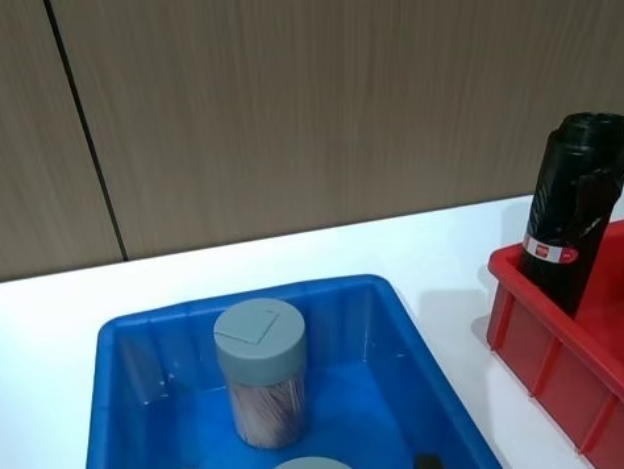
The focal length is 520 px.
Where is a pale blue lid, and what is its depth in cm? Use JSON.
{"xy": [260, 335], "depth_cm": 26.7}
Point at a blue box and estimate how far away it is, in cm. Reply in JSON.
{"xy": [385, 407], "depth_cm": 32.8}
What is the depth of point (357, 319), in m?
0.34
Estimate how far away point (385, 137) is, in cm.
47.3
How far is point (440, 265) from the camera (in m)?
0.46
